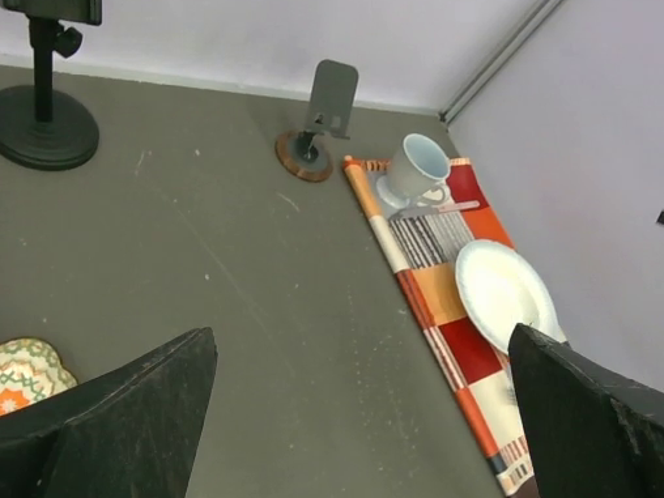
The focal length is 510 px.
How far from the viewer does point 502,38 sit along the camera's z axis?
38.03 inches

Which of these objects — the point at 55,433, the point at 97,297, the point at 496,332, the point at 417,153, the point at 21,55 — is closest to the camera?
the point at 55,433

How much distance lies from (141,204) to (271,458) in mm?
319

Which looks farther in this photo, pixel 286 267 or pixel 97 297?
pixel 286 267

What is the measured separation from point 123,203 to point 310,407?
312 millimetres

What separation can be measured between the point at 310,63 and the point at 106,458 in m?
0.82

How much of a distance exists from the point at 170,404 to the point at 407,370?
1.875 ft

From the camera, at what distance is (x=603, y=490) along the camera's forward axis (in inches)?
3.39

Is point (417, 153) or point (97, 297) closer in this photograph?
point (97, 297)

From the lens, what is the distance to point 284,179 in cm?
73.4

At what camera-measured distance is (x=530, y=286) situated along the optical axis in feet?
2.70

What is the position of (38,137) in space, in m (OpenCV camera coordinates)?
(-0.313, -0.118, 0.562)

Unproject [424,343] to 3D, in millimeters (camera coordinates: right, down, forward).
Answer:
(128, 130, 698)

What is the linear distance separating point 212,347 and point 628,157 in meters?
0.86

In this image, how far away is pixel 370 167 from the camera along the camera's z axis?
0.83 meters

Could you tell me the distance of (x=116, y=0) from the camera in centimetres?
63.1

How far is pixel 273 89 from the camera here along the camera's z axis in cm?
83.5

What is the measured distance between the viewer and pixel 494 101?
1015mm

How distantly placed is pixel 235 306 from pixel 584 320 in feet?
2.11

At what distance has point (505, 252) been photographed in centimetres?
83.0

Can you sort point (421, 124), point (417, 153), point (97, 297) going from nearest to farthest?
point (97, 297) < point (417, 153) < point (421, 124)

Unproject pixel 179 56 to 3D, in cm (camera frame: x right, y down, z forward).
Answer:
(-21.1, -26.7, 73.2)

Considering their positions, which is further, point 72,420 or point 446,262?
point 446,262
